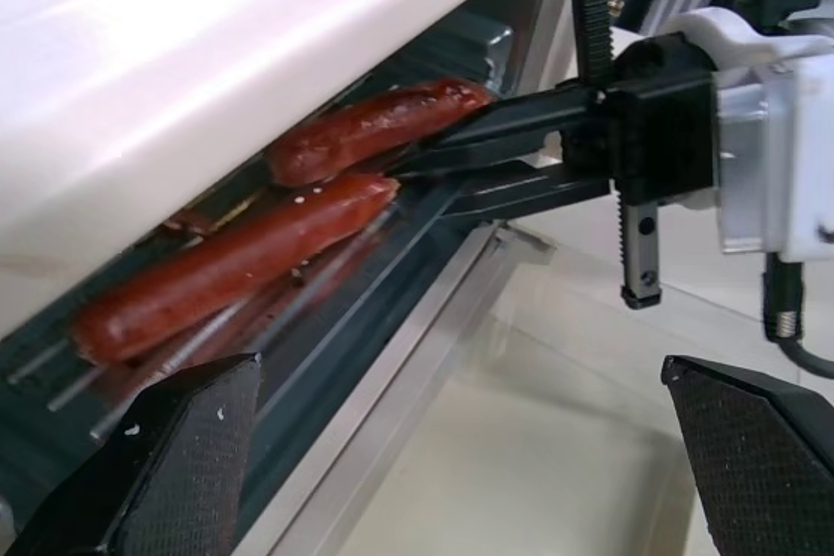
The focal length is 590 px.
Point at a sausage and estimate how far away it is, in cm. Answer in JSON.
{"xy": [387, 122], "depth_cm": 18.8}
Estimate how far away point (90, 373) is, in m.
0.146
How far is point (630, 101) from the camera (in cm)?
16.2
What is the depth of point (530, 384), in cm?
27.7
